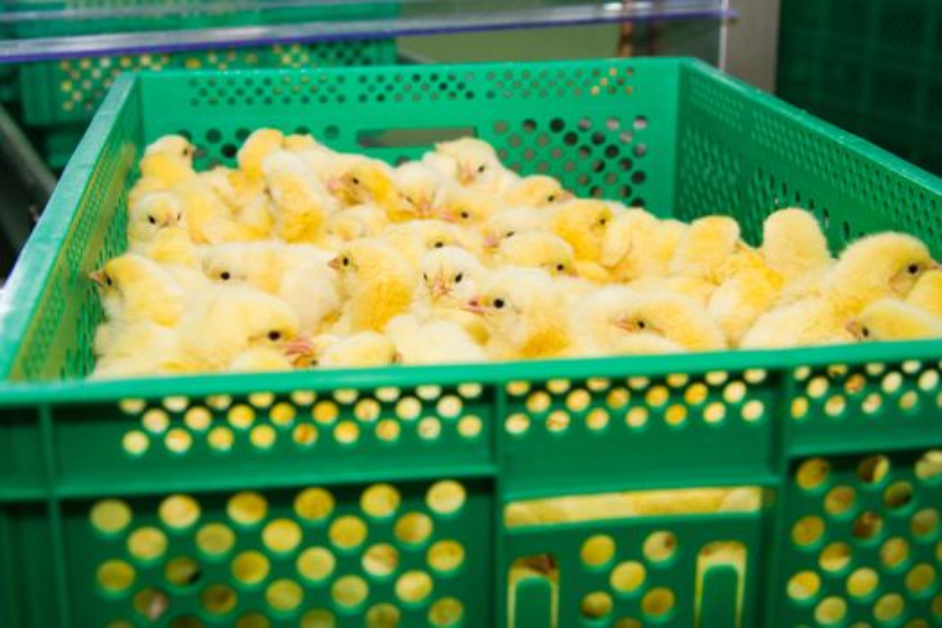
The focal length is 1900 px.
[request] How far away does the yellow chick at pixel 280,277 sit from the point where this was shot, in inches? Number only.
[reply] 39.6
